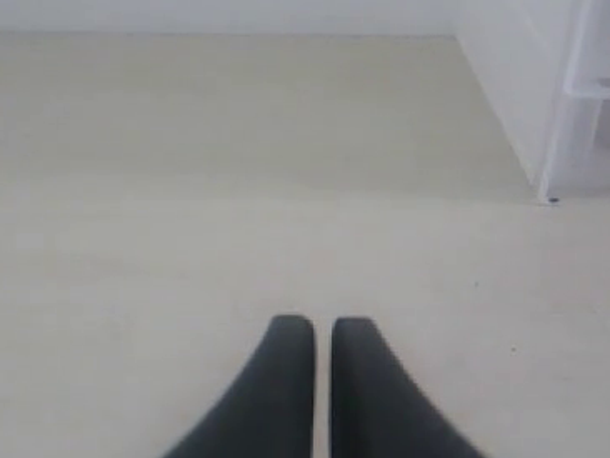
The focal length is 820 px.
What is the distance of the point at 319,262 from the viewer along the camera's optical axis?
423 millimetres

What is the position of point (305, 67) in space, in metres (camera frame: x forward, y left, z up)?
(0.621, -0.001, 0.124)

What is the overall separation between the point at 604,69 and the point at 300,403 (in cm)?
39.8

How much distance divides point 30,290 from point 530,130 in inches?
11.45

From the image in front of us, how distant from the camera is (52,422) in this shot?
34.1cm

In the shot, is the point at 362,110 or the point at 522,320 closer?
the point at 522,320

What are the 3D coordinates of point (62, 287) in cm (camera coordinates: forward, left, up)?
(40.9, 11.8, -2.8)

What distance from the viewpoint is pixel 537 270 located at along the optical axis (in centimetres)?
41.7

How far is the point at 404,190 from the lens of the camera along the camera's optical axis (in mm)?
478

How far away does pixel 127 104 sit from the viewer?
1.871 ft

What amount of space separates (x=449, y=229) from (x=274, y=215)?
97mm

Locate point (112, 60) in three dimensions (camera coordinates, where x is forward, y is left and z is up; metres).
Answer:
(0.631, 0.148, 0.129)

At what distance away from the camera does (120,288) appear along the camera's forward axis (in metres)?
0.407

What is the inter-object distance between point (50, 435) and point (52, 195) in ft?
0.589

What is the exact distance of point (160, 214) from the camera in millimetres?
460

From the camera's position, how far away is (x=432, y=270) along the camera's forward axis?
1.371ft

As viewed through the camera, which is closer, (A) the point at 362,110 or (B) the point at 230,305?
(B) the point at 230,305

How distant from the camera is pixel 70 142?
527 millimetres

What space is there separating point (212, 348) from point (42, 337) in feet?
0.255

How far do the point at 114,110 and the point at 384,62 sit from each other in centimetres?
20.7
